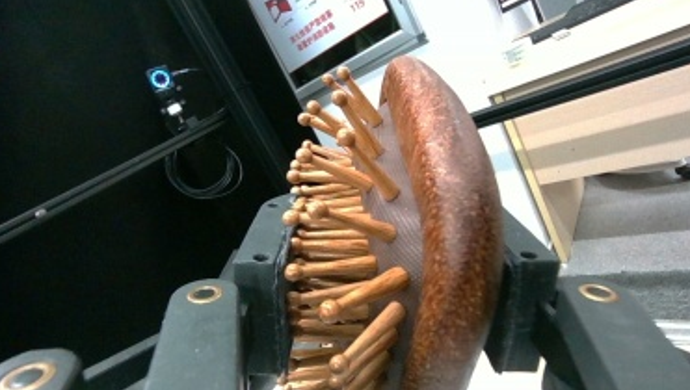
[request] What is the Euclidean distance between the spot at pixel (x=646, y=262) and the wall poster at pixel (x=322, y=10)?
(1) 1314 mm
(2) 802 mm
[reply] 1
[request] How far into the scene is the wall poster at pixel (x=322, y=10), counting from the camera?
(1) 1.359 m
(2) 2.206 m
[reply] 1
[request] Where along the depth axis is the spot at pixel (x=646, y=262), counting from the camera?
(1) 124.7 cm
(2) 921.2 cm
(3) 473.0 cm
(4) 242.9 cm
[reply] 1
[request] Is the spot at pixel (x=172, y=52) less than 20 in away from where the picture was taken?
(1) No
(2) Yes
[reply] 1
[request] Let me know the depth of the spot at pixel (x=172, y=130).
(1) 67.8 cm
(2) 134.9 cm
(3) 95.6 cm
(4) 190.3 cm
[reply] 2
